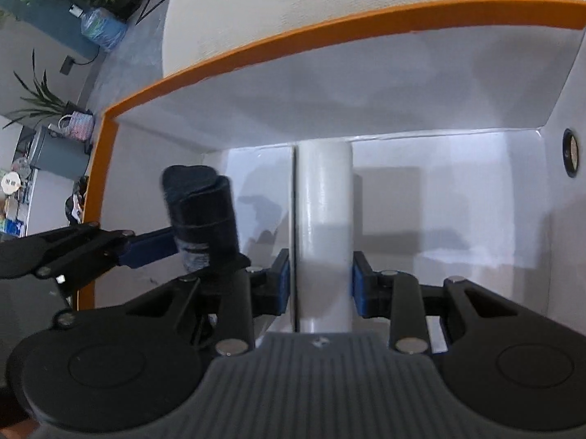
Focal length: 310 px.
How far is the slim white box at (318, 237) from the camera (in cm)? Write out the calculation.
Physical span ≈ 2.5 cm
Endpoints: (293, 237), (353, 237)
Apparent span = 353 − 293 = 60 px
Depth = focal length × physical span ÷ apparent span = 310 × 2.5 ÷ 60 = 12.9 cm
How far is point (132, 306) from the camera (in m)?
0.067
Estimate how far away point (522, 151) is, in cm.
16.6
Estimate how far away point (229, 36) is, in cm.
24.8
